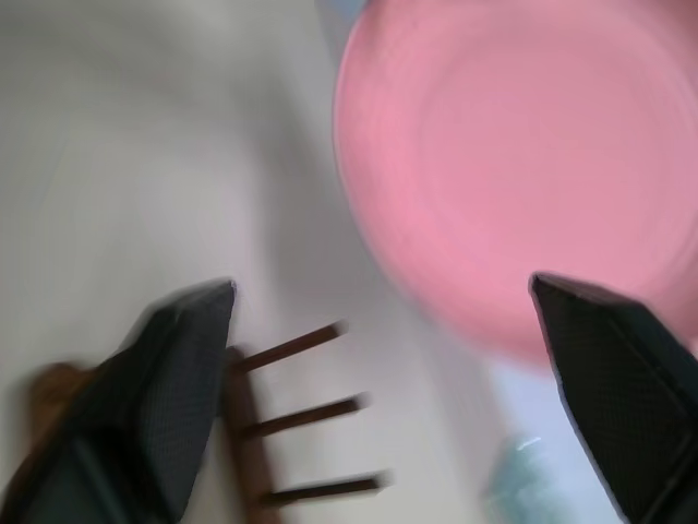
### The spot at (359, 37) is how far from the spot at (659, 31)?
A. 0.475 metres
B. 0.268 metres
C. 0.152 metres
C

### From where this photo was taken, how far away is the spot at (359, 37)?
A. 0.087 metres
B. 0.183 metres
B

### The spot at (676, 37) — depth?
A. 0.431 metres
B. 0.208 metres
B

### What's the range from the camera to the spot at (641, 94)?
A. 0.400 metres
B. 0.201 metres
B

